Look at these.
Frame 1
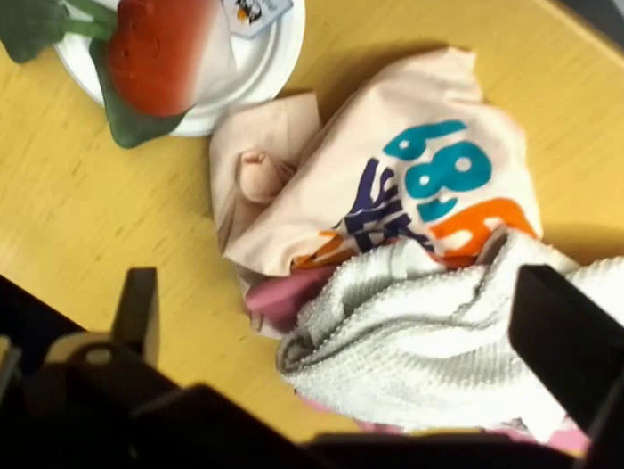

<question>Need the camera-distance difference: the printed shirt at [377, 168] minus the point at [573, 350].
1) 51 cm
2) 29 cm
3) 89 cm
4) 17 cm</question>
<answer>2) 29 cm</answer>
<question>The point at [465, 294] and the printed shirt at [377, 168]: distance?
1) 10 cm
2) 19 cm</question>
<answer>1) 10 cm</answer>
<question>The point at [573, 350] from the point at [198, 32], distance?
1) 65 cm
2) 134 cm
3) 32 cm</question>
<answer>3) 32 cm</answer>
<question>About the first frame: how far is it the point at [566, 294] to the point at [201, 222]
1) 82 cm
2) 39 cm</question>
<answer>2) 39 cm</answer>
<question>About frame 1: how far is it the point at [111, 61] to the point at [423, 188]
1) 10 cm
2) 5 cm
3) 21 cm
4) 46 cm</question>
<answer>3) 21 cm</answer>
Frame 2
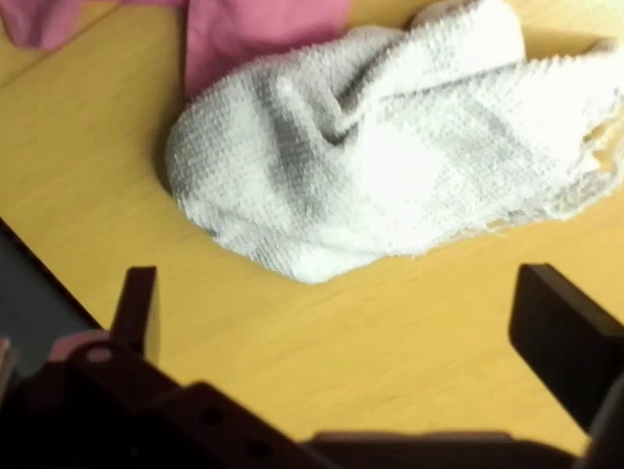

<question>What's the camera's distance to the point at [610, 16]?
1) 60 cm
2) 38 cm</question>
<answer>2) 38 cm</answer>
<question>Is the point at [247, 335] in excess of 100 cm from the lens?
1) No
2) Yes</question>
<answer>1) No</answer>
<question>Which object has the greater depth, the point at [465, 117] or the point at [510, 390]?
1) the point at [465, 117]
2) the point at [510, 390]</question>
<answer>2) the point at [510, 390]</answer>
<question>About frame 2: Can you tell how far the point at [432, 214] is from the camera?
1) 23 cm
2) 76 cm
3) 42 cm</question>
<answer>3) 42 cm</answer>
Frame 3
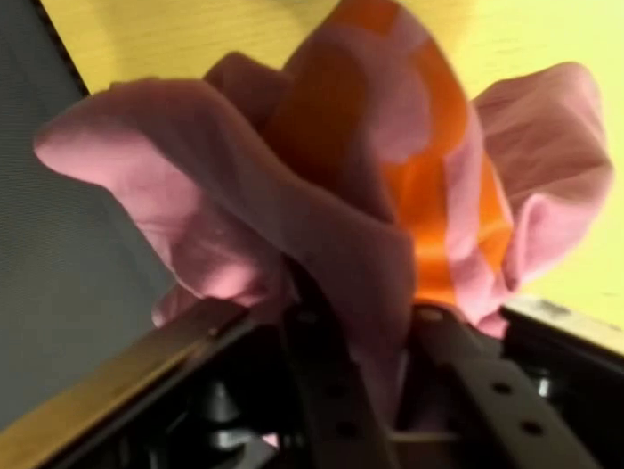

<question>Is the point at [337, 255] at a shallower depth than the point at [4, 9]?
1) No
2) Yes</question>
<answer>2) Yes</answer>
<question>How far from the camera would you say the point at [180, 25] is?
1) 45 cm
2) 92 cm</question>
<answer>1) 45 cm</answer>
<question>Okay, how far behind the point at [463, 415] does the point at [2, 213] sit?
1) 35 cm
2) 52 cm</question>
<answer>1) 35 cm</answer>
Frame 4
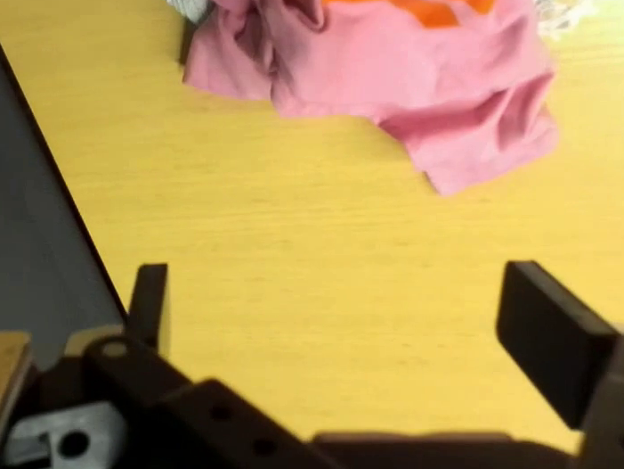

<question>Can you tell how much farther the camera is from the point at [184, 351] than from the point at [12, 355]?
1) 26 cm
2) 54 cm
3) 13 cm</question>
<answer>2) 54 cm</answer>
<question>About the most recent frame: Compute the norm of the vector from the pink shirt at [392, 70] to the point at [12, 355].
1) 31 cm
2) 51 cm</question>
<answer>1) 31 cm</answer>
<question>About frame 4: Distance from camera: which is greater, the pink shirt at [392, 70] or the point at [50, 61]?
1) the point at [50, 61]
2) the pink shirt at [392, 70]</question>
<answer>1) the point at [50, 61]</answer>
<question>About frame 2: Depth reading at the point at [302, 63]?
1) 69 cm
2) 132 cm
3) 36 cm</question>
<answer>3) 36 cm</answer>
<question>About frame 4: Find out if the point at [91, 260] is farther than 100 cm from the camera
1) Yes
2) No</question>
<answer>2) No</answer>
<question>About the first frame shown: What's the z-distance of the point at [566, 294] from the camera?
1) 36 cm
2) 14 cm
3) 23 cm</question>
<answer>2) 14 cm</answer>
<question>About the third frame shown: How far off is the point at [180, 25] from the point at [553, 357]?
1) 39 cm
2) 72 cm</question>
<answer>1) 39 cm</answer>
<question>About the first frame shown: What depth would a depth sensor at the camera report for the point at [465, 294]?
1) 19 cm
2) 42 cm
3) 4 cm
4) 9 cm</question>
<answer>2) 42 cm</answer>
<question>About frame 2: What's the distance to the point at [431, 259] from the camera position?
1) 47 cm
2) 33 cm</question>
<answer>1) 47 cm</answer>
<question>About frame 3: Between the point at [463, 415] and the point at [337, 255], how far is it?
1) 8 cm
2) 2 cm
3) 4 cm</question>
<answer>3) 4 cm</answer>
